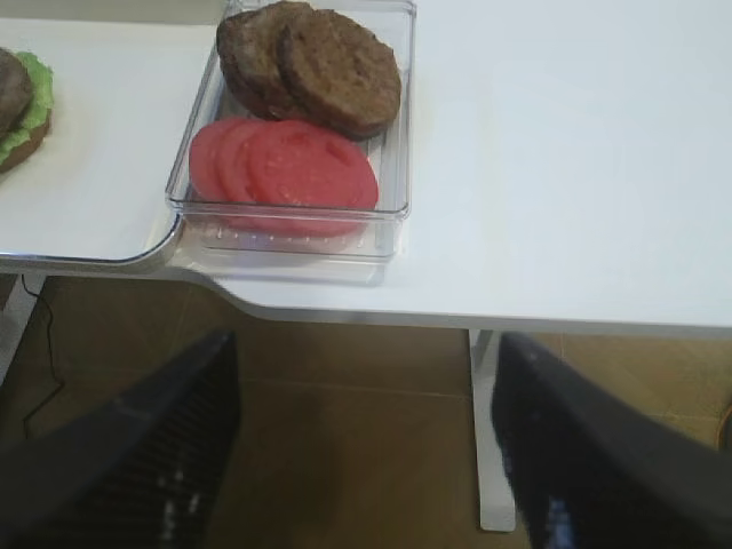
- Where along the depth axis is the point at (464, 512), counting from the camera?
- 104.6 cm, roughly.
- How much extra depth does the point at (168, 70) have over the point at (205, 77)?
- Roughly 7.5 cm farther from the camera.
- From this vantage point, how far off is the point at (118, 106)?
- Around 40.8 cm.
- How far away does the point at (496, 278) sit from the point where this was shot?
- That's 33.2 cm.
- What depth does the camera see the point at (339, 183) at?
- 34.5 cm.
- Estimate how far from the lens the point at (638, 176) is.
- Its depth is about 37.4 cm.
